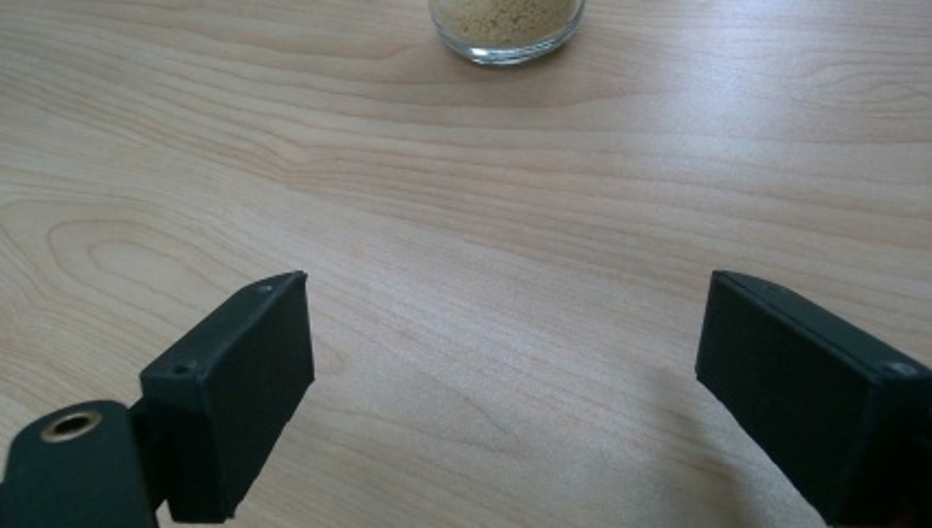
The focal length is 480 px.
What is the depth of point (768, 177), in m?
0.14
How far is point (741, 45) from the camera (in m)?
0.17
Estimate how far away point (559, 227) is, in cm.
14.1
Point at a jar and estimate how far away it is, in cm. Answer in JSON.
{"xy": [500, 31], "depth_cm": 16.7}
